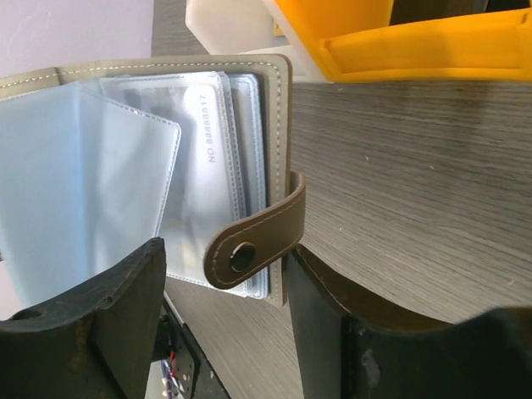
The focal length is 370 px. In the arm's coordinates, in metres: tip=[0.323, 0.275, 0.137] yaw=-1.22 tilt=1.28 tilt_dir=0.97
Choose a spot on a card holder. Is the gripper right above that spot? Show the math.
Card holder: pixel (249, 246)
Where the gripper would land: (416, 236)
Error right in the image ≈ 0.036 m (measured in the arm's xy plane; from this camera angle, the point appears left of the landing spot)
Error up in the image ≈ 0.003 m
Image right, in the arm's axes = (cos(yaw), sin(yaw)) = (cos(-1.22), sin(-1.22)) = (0.344, -0.939)
Image up, in the arm's axes = (-sin(yaw), cos(yaw)) = (0.939, 0.344)
Move = error right × image right + error up × image up = 0.036 × (0.344, -0.939) + 0.003 × (0.939, 0.344) = (0.015, -0.033) m
Goal = tip + move = (0.323, 0.275) + (0.015, -0.033) = (0.338, 0.242) m
Length of the move = √(0.015² + (-0.033)²) = 0.036 m
Lined up (within 0.02 m)? 0.036 ≥ 0.02, so no
